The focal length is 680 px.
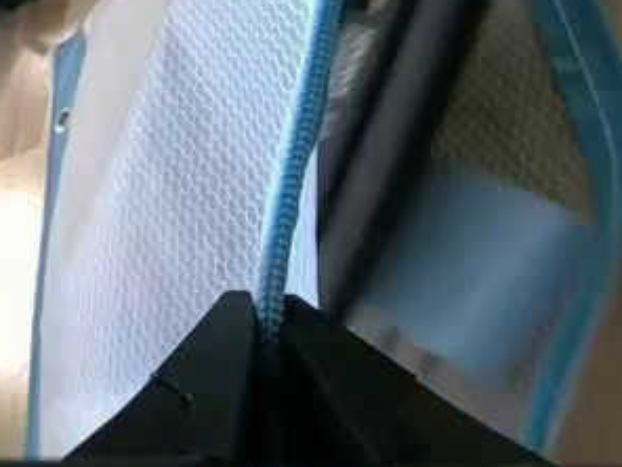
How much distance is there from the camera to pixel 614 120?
18.7cm

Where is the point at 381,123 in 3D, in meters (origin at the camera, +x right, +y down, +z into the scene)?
(0.016, -0.026, 0.162)

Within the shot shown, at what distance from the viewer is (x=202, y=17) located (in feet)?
0.586

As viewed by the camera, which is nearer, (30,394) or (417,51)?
(417,51)

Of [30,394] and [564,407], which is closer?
[564,407]

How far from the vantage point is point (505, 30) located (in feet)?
0.662

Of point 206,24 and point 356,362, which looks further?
point 206,24

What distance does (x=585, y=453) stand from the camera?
17.1 centimetres

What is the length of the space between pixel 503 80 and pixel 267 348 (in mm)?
135

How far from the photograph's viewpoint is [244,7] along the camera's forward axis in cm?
16.8

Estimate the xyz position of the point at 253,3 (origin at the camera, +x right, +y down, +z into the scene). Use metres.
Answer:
(-0.015, -0.057, 0.167)

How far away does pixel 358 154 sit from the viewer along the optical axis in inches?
6.50

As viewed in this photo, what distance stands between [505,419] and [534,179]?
61mm

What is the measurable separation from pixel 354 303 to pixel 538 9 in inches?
3.94

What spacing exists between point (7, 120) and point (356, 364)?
0.361m

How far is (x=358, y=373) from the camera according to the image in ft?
0.259

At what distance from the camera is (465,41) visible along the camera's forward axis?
156mm

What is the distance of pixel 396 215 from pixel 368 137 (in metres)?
0.020

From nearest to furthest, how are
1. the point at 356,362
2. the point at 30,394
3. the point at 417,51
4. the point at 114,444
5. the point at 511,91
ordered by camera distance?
the point at 114,444 < the point at 356,362 < the point at 417,51 < the point at 511,91 < the point at 30,394

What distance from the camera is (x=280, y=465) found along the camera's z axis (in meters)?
0.092

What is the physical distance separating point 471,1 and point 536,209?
0.181ft

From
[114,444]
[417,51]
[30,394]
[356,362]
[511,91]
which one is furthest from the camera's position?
[30,394]

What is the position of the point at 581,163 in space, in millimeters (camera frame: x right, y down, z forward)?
(68, -18, 187)
